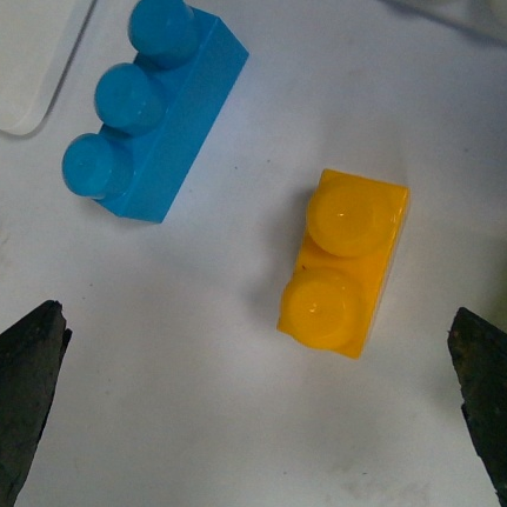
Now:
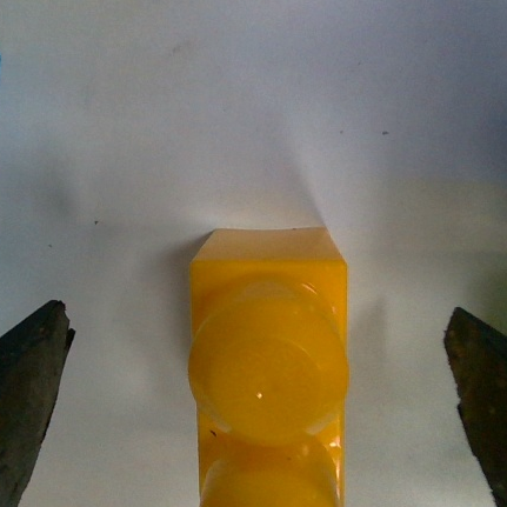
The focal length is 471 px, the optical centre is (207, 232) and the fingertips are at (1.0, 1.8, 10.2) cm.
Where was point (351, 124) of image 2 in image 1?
[445, 140]
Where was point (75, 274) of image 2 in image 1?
[244, 188]
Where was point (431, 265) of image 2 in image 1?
[474, 242]
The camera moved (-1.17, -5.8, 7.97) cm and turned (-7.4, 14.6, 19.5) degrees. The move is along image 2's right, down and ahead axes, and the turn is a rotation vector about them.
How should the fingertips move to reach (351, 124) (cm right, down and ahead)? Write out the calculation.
In image 1: (445, 140)
Lens distortion: small
Corrected for the turn = (445, 140) rotated by (7.4, -14.6, -19.5) degrees = (266, 33)
Disparity in y = 33 - 124 = -91 px
Pixels from centre = 33 - 232 = -199 px
Depth = (focal length * move down - pixels from centre * move ahead) / disparity = (471 * (-5.8) - (-199) * 7.97) / (-91) = (-2731.8 - (-1586.03)) / (-91) = -1145.77 / (-91) = 12.6 cm
Right of the camera = (x - centre x) * depth / focal length = (351 - 207) * 12.6 / 471 = 3.9 cm
Down from the camera = (y - centre y) * depth / focal length = (124 - 232) * 12.6 / 471 = -2.9 cm
From the fingertips = (right, down, depth) - fingertips = (3.9, -2.9, 12.6) - (1.0, 1.8, 10.2) = (2.9, -4.7, 2.4) cm
If I closed now, would that point be between the fingertips? no
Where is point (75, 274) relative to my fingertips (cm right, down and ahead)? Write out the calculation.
In image 1: (244, 188)
Lens distortion: small
Corrected for the turn = (244, 188) rotated by (7.4, -14.6, -19.5) degrees = (96, 136)
Disparity in y = 136 - 274 = -138 px
Pixels from centre = 136 - 232 = -96 px
Depth = (focal length * move down - pixels from centre * move ahead) / disparity = (471 * (-5.8) - (-96) * 7.97) / (-138) = (-2731.8 - (-765.12)) / (-138) = -1966.68 / (-138) = 14.3 cm
Right of the camera = (x - centre x) * depth / focal length = (75 - 207) * 14.3 / 471 = -4.0 cm
Down from the camera = (y - centre y) * depth / focal length = (274 - 232) * 14.3 / 471 = 1.3 cm
From the fingertips = (right, down, depth) - fingertips = (-4.0, 1.3, 14.3) - (1.0, 1.8, 10.2) = (-5.0, -0.5, 4.1) cm
If I closed now, would that point be between the fingertips? no
